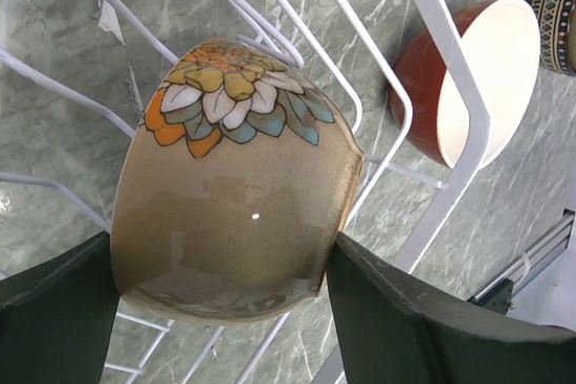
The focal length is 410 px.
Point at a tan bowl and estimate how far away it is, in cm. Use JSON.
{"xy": [240, 176], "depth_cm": 11.2}
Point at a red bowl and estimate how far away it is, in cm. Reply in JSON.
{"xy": [499, 29], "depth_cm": 28.7}
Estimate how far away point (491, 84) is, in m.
0.315
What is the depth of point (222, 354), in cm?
30.6
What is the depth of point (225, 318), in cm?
12.7
